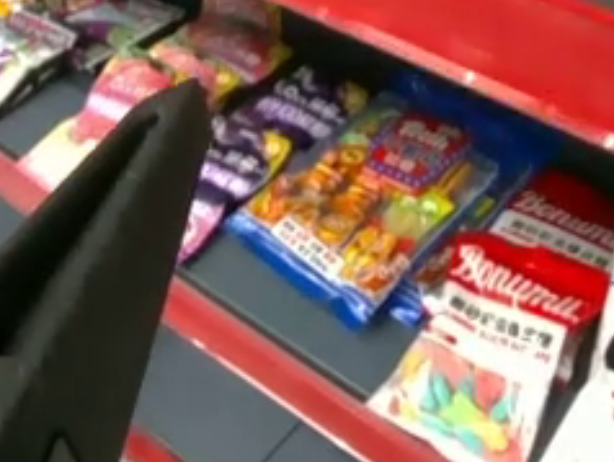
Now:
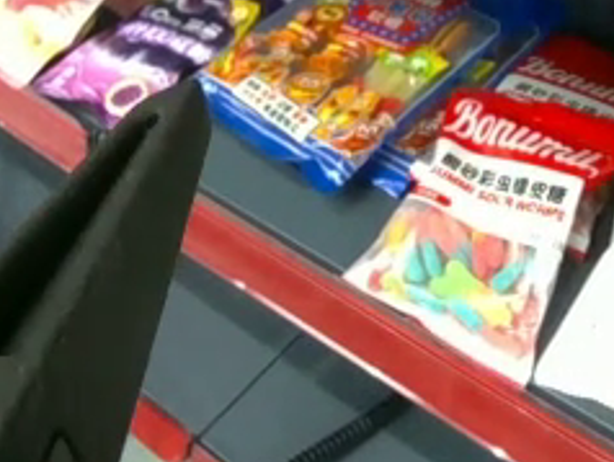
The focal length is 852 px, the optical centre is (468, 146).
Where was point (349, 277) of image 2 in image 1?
[372, 403]
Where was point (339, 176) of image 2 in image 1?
[363, 313]
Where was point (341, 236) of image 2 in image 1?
[365, 363]
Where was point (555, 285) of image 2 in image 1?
[542, 416]
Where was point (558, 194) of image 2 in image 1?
[545, 340]
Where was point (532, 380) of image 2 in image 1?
out of view
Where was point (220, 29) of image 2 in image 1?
[256, 162]
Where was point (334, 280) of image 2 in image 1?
[360, 405]
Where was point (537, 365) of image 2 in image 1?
out of view
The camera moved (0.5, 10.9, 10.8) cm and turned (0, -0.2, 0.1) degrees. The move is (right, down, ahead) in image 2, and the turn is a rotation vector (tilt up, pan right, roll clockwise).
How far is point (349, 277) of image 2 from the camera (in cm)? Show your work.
Same point in image 1: (372, 403)
Lens distortion: small
Corrected for the turn = (372, 403) rotated by (0, 0.2, -0.1) degrees = (375, 403)
Disparity in y = 403 - 277 = 126 px
Pixels from centre = 403 - 146 = 257 px
Depth = (focal length × move down - pixels from centre × move ahead) / disparity = (852 × 10.9 - 257 × 10.8) / 126 = (9286.8 - 2775.6) / 126 = 6511.2 / 126 = 51.7 cm
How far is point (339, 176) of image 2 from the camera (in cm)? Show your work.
Same point in image 1: (363, 313)
Lens distortion: small
Corrected for the turn = (363, 313) rotated by (0, 0.2, -0.1) degrees = (366, 313)
Disparity in y = 313 - 176 = 137 px
Pixels from centre = 313 - 146 = 167 px
Depth = (focal length × move down - pixels from centre × move ahead) / disparity = (852 × 10.9 - 167 × 10.8) / 137 = (9286.8 - 1803.6) / 137 = 7483.2 / 137 = 54.6 cm
